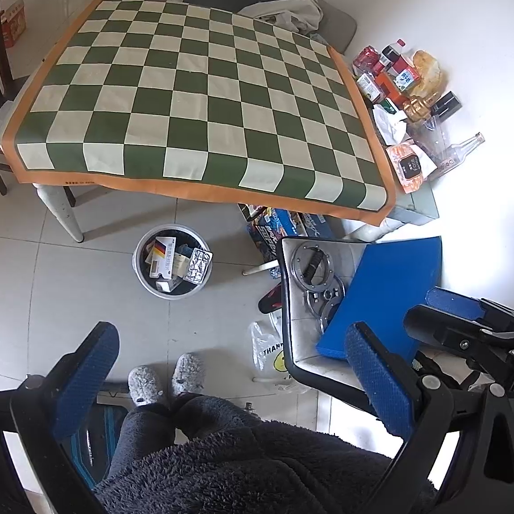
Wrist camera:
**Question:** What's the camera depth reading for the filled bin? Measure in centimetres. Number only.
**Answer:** 83.7

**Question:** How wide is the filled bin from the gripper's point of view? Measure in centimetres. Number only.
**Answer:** 25.6

